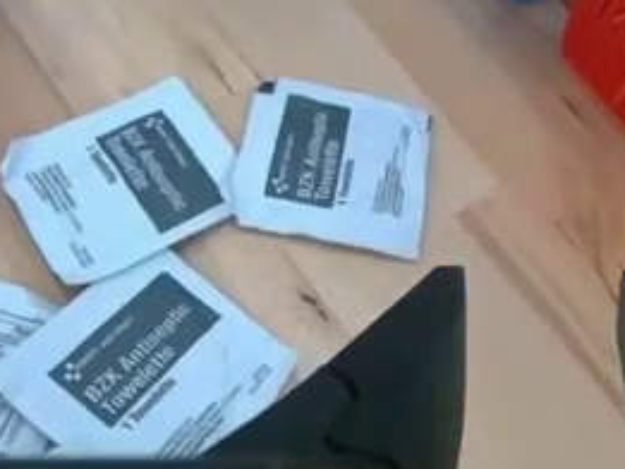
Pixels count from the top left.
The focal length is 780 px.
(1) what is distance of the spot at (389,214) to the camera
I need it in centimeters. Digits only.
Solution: 23.3
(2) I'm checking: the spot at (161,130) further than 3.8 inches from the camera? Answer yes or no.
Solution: yes
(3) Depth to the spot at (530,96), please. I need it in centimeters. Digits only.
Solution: 26.1
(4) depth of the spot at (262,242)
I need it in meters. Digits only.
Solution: 0.226
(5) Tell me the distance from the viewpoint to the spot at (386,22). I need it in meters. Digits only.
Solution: 0.267
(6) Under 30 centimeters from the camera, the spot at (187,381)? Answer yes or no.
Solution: yes
